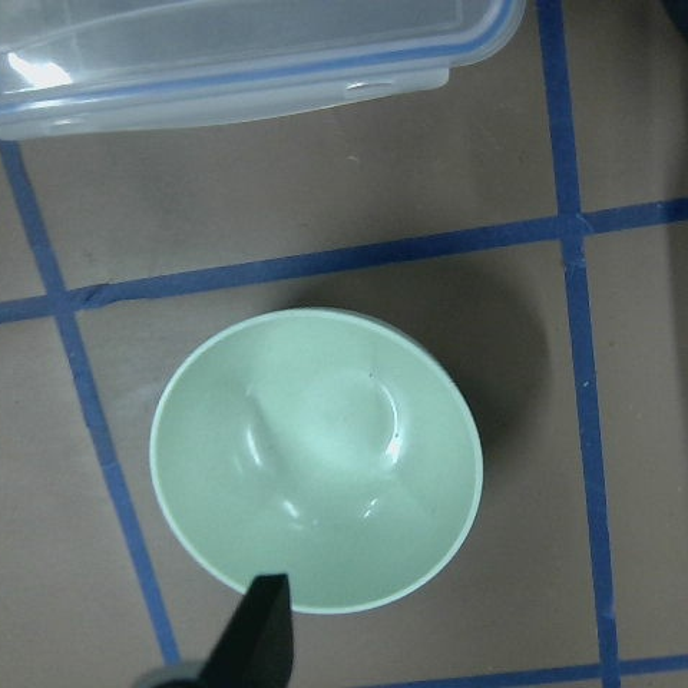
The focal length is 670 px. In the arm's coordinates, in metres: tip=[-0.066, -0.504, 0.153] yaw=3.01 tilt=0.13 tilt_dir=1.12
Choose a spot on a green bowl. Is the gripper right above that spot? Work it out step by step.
Green bowl: at (317, 452)
Where the gripper would land: (479, 388)
Error right in the picture ≈ -0.079 m
Error up in the picture ≈ -0.032 m
Picture right, in the arm's axes = (cos(yaw), sin(yaw)) = (cos(3.01), sin(3.01)) = (-0.991, 0.131)
Picture up, in the arm's axes = (-sin(yaw), cos(yaw)) = (-0.131, -0.991)
Move = error right × picture right + error up × picture up = -0.079 × (-0.991, 0.131) + (-0.032) × (-0.131, -0.991) = (0.082, 0.021) m
Goal = tip + move = (-0.066, -0.504) + (0.082, 0.021) = (0.016, -0.483) m
Length of the move = √(0.082² + 0.021²) = 0.085 m
Lined up (within 0.02 m)? 0.085 ≥ 0.02, so no
